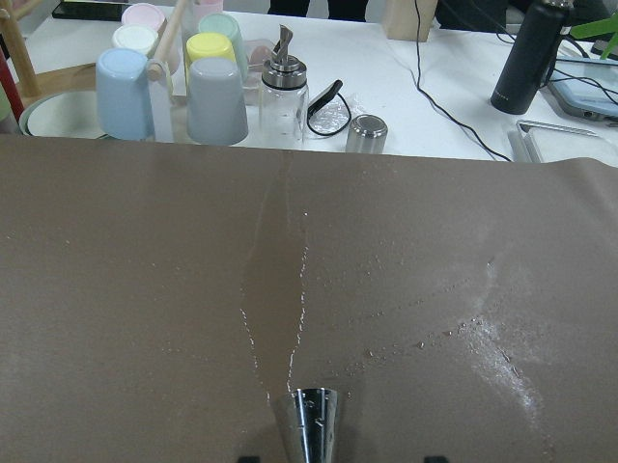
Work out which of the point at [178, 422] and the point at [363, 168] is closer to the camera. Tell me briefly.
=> I'd say the point at [178, 422].
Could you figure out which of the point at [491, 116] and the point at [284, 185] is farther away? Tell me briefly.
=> I think the point at [491, 116].
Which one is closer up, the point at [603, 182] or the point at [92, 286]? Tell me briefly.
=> The nearer one is the point at [92, 286].
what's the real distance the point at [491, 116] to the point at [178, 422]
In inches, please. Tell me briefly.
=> About 29.4 inches.
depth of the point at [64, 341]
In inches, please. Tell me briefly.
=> Its depth is about 12.6 inches.
